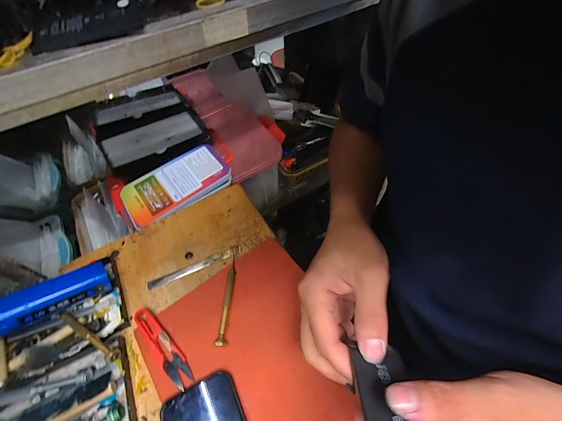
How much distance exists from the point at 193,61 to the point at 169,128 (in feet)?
0.874

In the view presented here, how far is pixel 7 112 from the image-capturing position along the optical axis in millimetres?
229

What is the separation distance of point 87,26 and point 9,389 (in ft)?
1.173

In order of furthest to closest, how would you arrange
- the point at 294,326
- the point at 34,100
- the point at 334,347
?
the point at 294,326 → the point at 34,100 → the point at 334,347

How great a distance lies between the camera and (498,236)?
0.788 ft

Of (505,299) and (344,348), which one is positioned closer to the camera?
(344,348)

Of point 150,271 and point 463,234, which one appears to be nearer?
point 463,234

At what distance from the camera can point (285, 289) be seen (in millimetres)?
328

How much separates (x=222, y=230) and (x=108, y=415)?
233 millimetres

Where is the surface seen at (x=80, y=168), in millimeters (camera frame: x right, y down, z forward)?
(-390, -81, 517)

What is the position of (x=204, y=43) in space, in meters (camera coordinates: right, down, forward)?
(-0.078, -0.169, 0.274)

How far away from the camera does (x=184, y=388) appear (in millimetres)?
271

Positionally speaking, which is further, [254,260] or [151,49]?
[254,260]

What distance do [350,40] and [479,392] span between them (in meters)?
0.694

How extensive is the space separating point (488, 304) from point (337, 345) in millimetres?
161

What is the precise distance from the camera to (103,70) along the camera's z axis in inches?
9.58

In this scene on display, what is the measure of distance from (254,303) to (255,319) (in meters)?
0.019

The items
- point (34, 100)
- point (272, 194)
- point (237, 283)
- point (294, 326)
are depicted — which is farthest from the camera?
point (272, 194)

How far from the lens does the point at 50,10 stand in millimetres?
237

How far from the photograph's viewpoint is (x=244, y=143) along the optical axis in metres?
0.535

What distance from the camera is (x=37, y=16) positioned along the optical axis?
0.236 meters

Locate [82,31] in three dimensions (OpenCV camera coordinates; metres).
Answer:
(-0.174, -0.155, 0.234)

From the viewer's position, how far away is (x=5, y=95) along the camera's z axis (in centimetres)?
22.0
